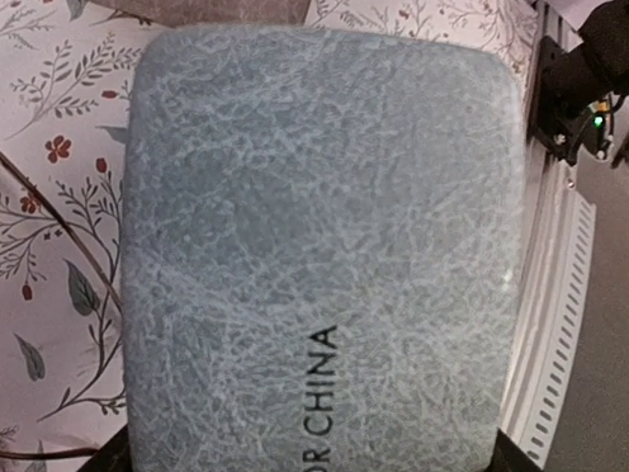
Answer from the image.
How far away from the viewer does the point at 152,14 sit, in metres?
0.255m, roughly.
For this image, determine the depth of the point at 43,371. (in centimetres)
Roughly 18.2cm.
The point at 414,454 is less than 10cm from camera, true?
yes
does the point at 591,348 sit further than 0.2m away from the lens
yes
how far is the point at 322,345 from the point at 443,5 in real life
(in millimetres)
About 448mm, straight-line.
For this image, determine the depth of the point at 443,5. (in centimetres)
I'd say 40.0cm.
